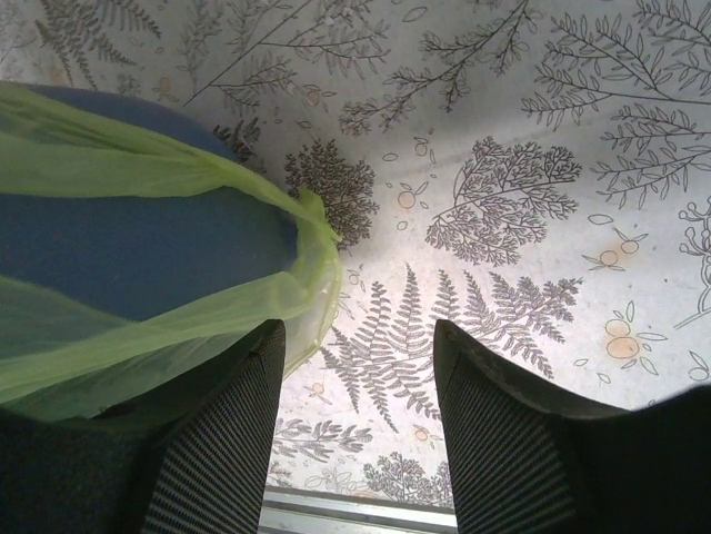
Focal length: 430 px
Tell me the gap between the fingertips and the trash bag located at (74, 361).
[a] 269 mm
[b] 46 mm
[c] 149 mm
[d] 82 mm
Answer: d
